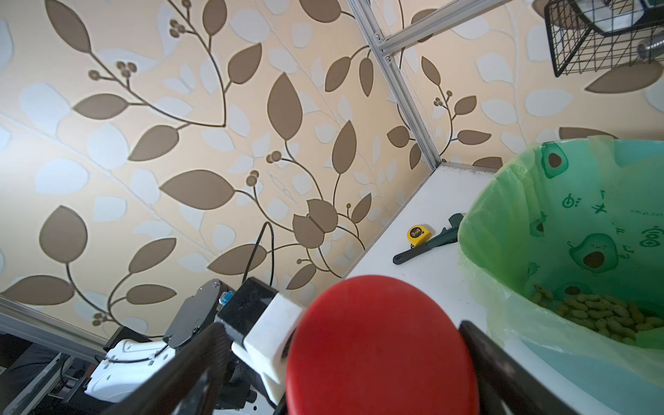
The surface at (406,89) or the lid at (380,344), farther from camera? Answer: The surface at (406,89).
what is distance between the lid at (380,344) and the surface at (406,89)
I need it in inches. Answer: 31 inches
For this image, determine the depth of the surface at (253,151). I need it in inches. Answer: It's 25 inches away.
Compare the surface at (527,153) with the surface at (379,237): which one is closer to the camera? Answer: That's the surface at (527,153).
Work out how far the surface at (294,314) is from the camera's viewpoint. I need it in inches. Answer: Close to 6 inches.
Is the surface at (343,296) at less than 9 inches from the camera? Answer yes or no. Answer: Yes.
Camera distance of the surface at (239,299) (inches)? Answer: About 6 inches.
